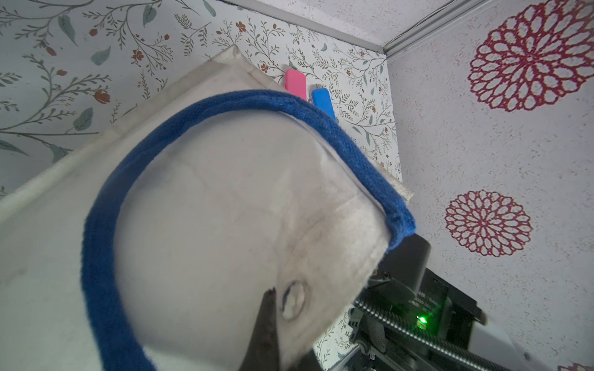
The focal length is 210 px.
Operator: So how far away from us is point <307, 16> in this picture?
[A] 1011 millimetres [B] 481 millimetres
Robot: B
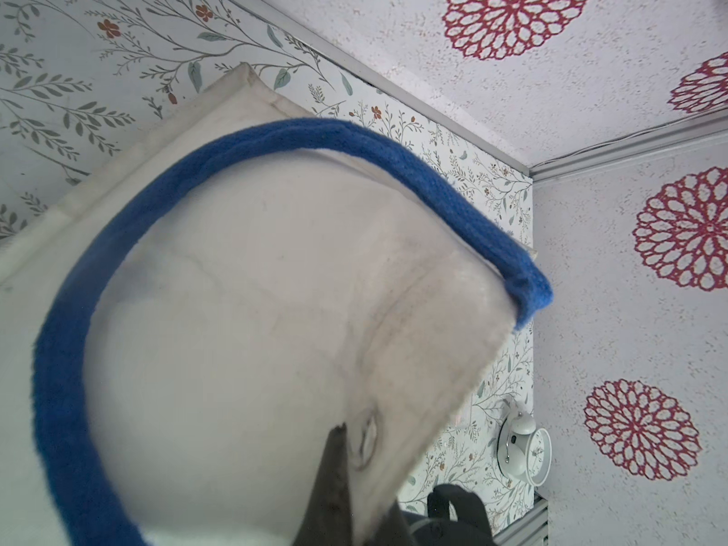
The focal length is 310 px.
Operator: So how far away from us is point <569, 235> in this picture?
[A] 379 millimetres [B] 744 millimetres
Robot: B
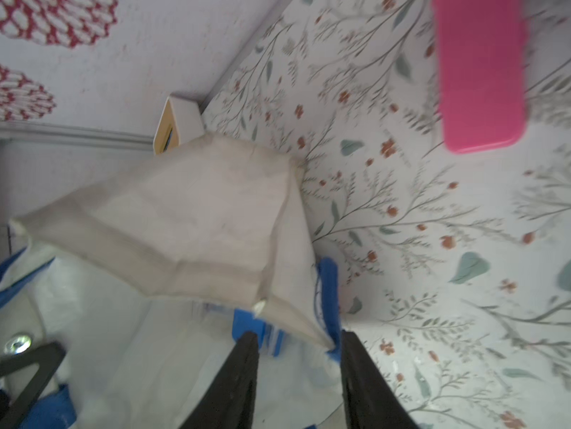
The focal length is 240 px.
Operator: So how far away from us is point <565, 152> in this picture?
[A] 92 millimetres [B] 150 millimetres [C] 35 millimetres [D] 57 millimetres
Robot: B
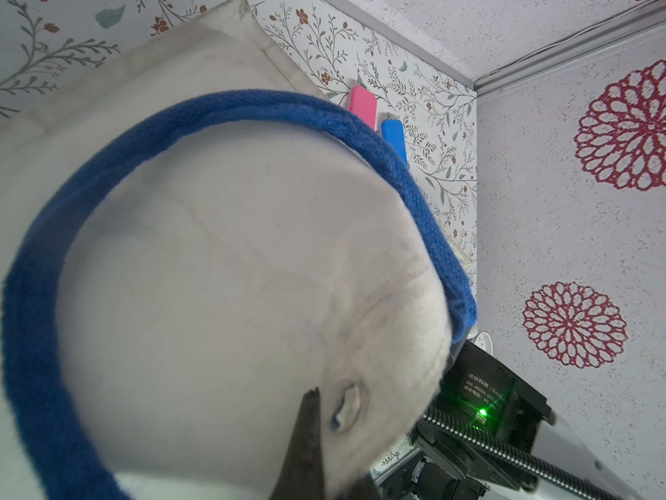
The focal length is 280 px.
Operator: So how far away from us is point <624, 467> in this picture?
[A] 345 millimetres [B] 544 millimetres
Robot: B
